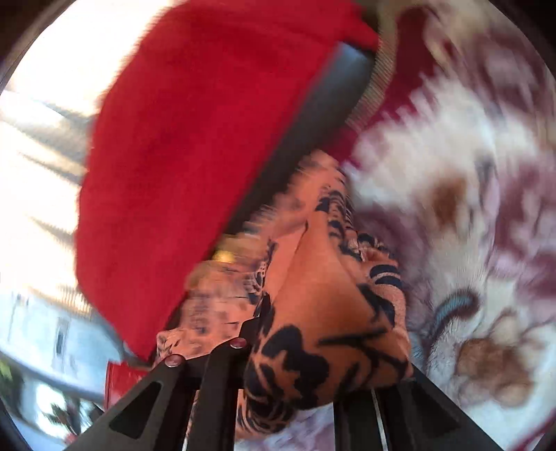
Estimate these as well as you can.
Depth of point <378, 173> from the viewer? Report lengths in cm.
18.1 cm

Is point <424, 385> nearer the camera than point <252, 117>, or is it the reverse?
point <424, 385>

Checking: how far is point <179, 105> from point <158, 112>? Report lengths in cm.
5.1 cm

Straight-line distance, point <378, 173> to point <424, 385>? Report lengths in cm.
18.1 cm

Work out which of point <323, 95> and point <115, 341> is closer to the camera.
point <323, 95>

What's the range from the camera to point <158, 112>? Report lengths in cm.
28.5 cm

Along the viewing direction, how far away is point <179, 105>? Report lengths in cm.
27.7 cm

